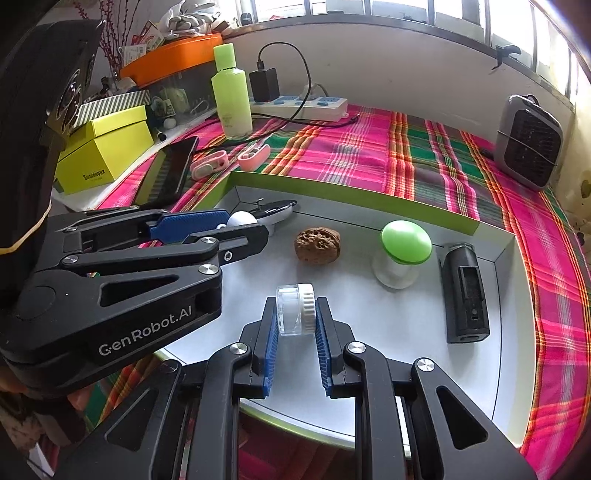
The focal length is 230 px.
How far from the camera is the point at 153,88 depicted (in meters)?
0.362

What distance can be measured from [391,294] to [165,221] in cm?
14.5

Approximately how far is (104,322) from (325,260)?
0.120 m

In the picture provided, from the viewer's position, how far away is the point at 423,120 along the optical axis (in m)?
0.332

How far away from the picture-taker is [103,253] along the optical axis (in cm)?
6.3

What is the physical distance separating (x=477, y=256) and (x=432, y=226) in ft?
0.169

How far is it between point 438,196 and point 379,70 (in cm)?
37.8

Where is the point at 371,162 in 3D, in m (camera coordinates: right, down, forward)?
(0.085, -0.094, 0.226)

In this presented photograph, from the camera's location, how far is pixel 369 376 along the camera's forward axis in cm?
6.0

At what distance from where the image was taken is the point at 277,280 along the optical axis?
0.487 feet

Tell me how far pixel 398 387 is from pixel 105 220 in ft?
0.517

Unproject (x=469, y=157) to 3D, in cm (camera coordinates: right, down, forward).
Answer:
(26.2, -13.6, 24.3)

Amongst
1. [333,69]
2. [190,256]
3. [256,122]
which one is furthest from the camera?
[333,69]

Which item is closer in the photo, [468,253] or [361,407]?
[361,407]

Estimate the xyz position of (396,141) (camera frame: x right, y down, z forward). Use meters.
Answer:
(0.143, -0.149, 0.269)

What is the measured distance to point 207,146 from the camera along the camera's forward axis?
12.10 inches

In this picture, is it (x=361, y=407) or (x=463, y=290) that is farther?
(x=463, y=290)

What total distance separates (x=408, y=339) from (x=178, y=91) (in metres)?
0.589

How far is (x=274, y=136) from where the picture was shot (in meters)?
0.295

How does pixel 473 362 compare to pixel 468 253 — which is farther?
pixel 468 253

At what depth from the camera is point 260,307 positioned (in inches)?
5.40

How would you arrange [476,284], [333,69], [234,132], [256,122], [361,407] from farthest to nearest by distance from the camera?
[333,69] > [256,122] > [234,132] > [476,284] > [361,407]

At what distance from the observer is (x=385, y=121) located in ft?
1.054
